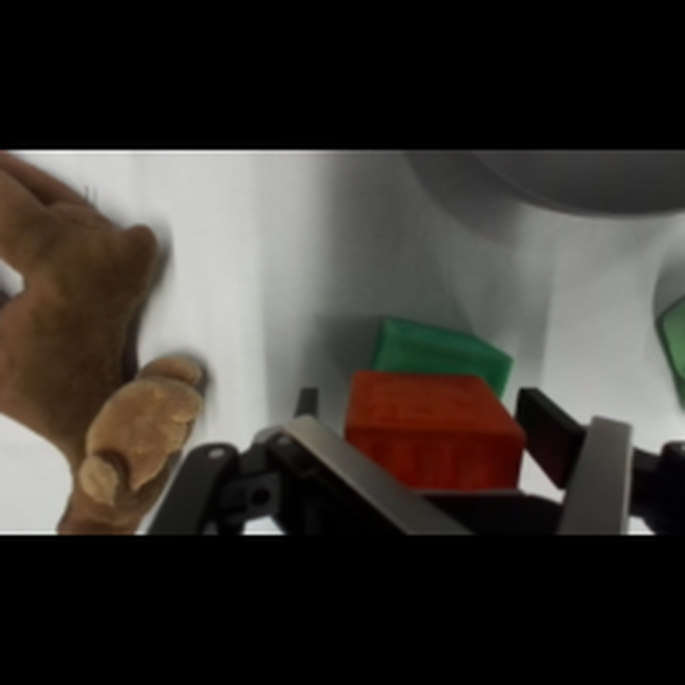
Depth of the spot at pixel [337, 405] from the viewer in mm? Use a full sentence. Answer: The camera is separated from the spot at pixel [337, 405] by 221 mm.
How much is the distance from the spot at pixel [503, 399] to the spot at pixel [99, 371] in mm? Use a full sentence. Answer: The distance of the spot at pixel [503, 399] from the spot at pixel [99, 371] is about 220 mm.
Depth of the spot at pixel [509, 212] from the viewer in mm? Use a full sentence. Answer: From the lens, the spot at pixel [509, 212] is about 197 mm away.
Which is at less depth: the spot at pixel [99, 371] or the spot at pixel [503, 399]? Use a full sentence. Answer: Of the spot at pixel [99, 371] and the spot at pixel [503, 399], the camera is closer to the spot at pixel [99, 371].
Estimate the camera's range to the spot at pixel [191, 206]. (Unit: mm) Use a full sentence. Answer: The z-distance from the camera to the spot at pixel [191, 206] is 200 mm.
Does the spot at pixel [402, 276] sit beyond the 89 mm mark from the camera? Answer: Yes
